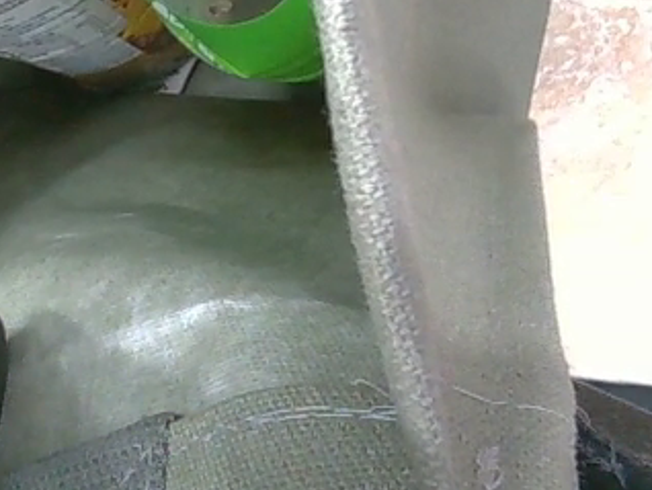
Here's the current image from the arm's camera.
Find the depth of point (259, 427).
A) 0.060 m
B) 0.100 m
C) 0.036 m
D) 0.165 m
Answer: B
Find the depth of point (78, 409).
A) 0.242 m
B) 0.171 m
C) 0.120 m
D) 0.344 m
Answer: C
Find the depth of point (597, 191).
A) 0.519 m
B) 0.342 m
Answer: B
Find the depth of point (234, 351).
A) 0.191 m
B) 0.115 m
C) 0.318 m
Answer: B
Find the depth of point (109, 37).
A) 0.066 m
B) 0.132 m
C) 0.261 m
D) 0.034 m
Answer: C
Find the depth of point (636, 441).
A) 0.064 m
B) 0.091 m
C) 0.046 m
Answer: B
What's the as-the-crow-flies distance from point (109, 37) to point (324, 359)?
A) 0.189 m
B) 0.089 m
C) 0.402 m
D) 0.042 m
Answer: A
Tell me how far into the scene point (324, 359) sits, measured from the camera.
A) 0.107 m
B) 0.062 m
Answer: A
